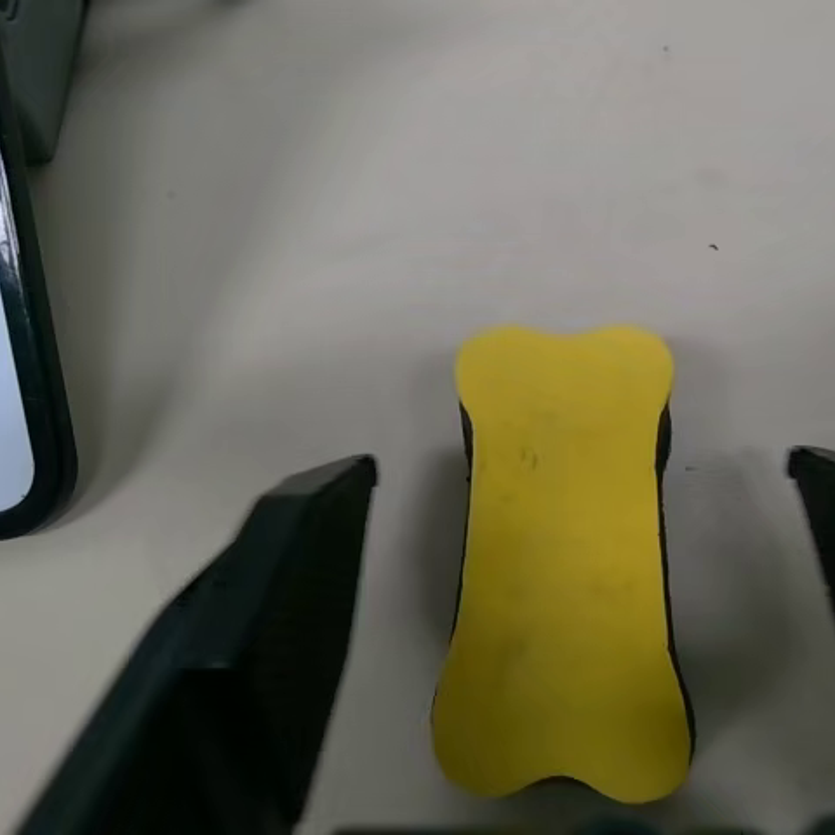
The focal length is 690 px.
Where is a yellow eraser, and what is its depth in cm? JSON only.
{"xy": [559, 686], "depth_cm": 9.1}
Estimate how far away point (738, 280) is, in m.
0.138
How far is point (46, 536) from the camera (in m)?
0.124
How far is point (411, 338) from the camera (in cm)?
13.8
